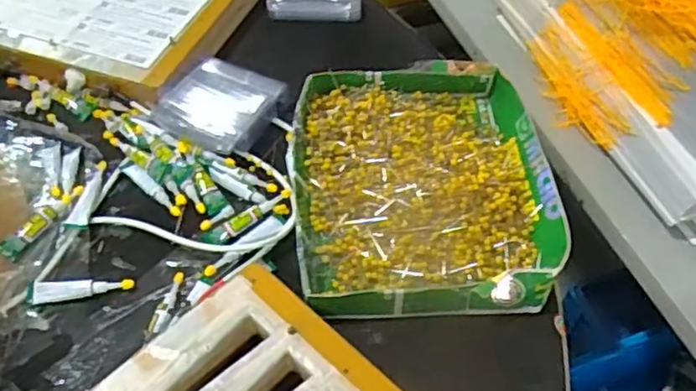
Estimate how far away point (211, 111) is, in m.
0.626
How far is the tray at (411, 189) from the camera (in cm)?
57.2
